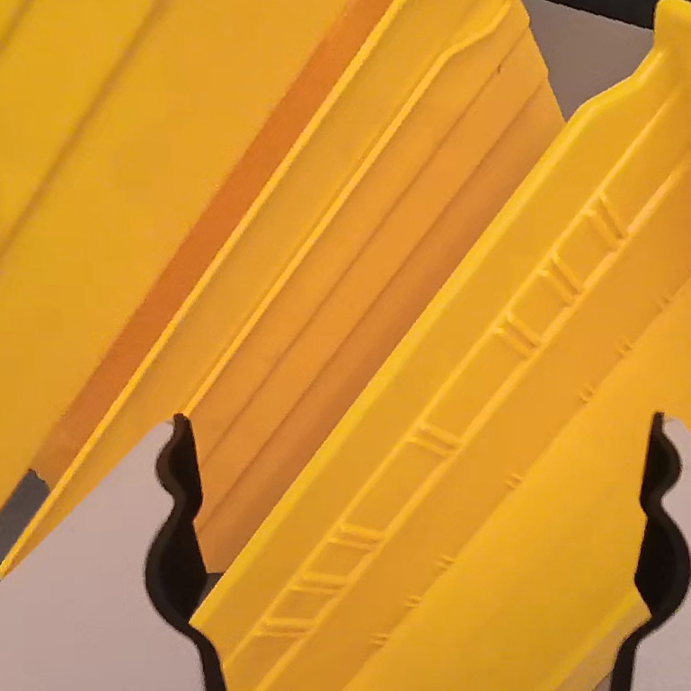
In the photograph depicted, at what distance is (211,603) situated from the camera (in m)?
0.240

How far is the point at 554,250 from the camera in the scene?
233mm

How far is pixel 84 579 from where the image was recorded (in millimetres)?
91

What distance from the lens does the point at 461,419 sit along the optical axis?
0.255m

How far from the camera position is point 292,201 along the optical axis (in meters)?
0.247

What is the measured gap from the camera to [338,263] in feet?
0.895

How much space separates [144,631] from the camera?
8.2 cm

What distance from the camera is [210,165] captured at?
0.806 ft
